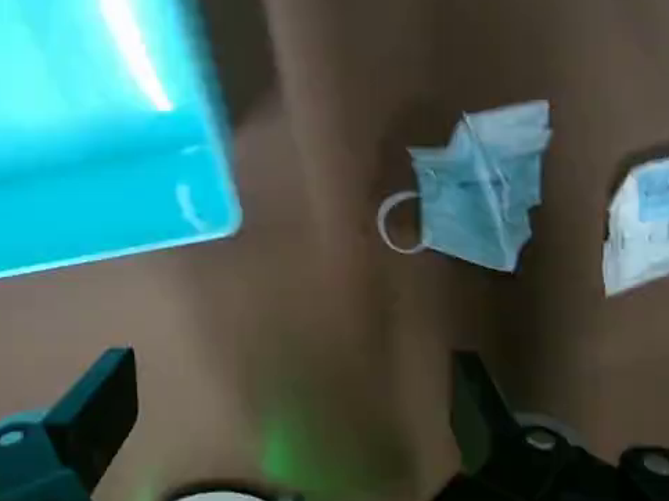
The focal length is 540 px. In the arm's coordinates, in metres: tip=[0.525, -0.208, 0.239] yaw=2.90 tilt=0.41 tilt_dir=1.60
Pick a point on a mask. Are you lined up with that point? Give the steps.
Mask: pixel (478, 191)
Going straight down, the gripper lands at: (275, 82)
Error right in the picture ≈ 0.144 m
Error up in the picture ≈ -0.084 m
Picture right, in the arm's axes = (cos(yaw), sin(yaw)) = (cos(2.90), sin(2.90)) = (-0.971, 0.239)
Picture up, in the arm's axes = (-sin(yaw), cos(yaw)) = (-0.239, -0.971)
Move = error right * picture right + error up * picture up = 0.144 * (-0.971, 0.239) + (-0.084) * (-0.239, -0.971) = (-0.120, 0.116) m
New position = tip + move = (0.525, -0.208) + (-0.120, 0.116) = (0.405, -0.092) m
Distance to move = sqrt((-0.120)^2 + 0.116^2) = 0.167 m
Lined up (within 0.02 m)? 0.167 >= 0.02, so no
